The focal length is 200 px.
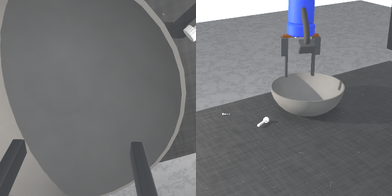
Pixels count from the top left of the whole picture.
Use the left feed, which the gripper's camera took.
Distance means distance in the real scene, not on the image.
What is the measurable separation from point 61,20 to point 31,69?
0.06 metres

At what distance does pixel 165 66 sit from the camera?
14.9 centimetres

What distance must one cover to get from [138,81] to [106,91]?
1.45 inches

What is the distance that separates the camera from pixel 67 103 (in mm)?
215

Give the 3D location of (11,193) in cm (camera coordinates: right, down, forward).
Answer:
(-7.9, 8.7, 18.6)

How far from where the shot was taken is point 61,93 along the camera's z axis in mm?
209

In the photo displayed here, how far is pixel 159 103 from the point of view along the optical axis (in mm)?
171

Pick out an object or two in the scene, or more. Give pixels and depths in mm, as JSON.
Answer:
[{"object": "bolt", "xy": [194, 30], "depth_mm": 174}, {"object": "bowl", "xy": [70, 91], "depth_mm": 209}]

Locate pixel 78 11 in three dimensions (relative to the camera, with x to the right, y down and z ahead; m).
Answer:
(-0.015, -0.068, 0.160)

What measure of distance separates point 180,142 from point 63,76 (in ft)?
0.54

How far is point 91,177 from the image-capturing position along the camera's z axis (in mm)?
204

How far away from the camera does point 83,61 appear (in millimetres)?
194

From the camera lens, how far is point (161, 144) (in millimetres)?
168

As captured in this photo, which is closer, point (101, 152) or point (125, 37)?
point (125, 37)

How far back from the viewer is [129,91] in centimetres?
19.6

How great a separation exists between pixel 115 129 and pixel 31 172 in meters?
0.10
